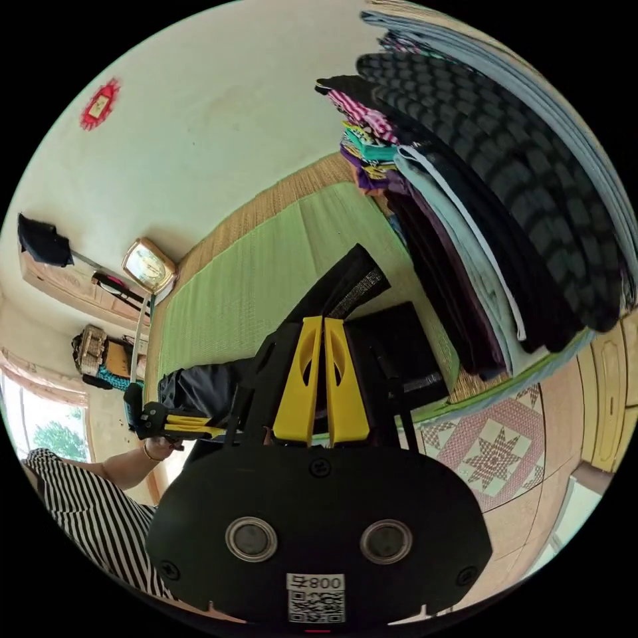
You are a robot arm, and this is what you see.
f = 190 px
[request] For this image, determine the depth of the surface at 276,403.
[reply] about 7cm
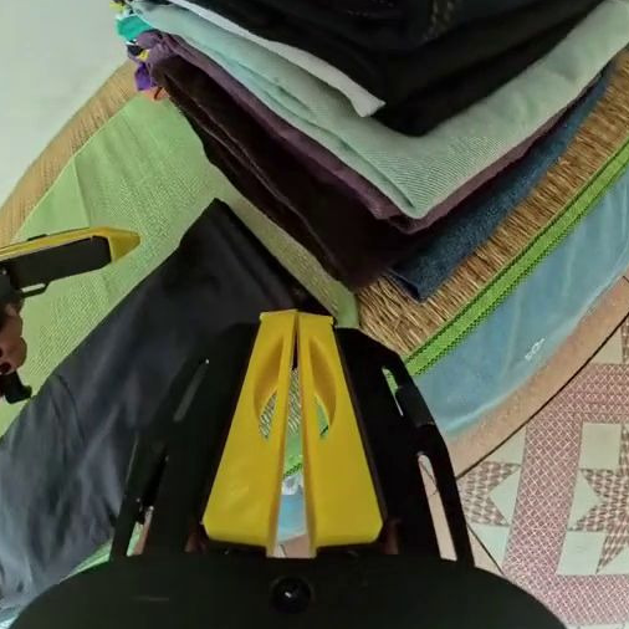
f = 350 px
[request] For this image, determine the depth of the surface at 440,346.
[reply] about 21cm
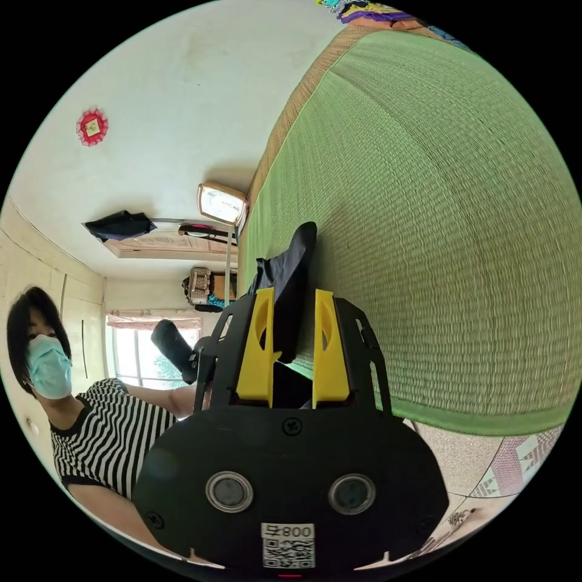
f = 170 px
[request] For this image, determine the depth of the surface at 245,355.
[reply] about 7cm
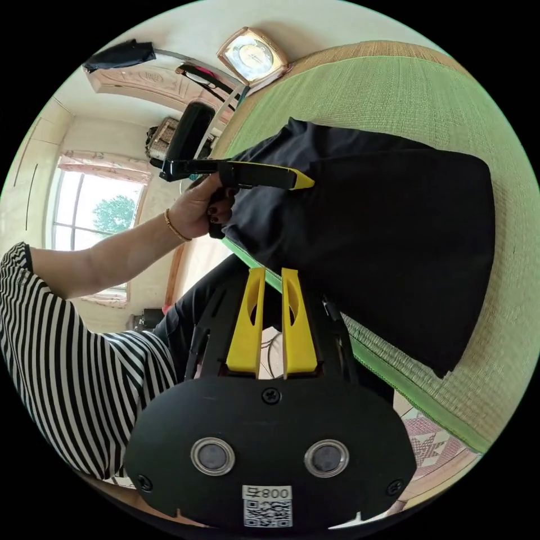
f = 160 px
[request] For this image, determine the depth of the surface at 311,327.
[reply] about 8cm
